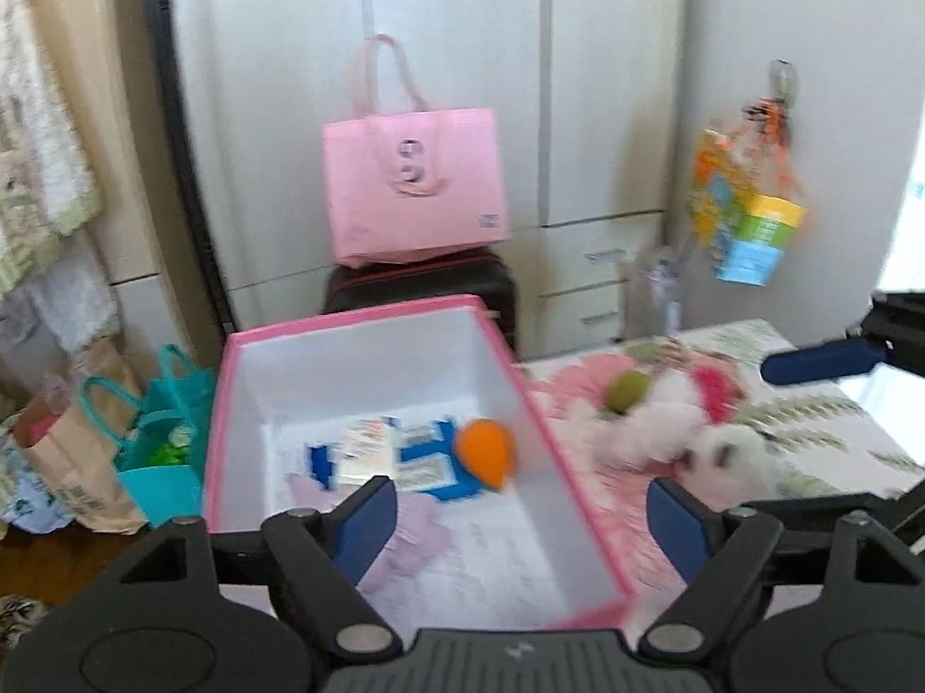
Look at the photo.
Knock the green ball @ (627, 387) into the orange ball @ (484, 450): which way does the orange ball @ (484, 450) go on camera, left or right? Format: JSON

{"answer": "left"}

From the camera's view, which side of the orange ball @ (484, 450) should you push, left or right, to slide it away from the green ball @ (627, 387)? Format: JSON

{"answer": "right"}

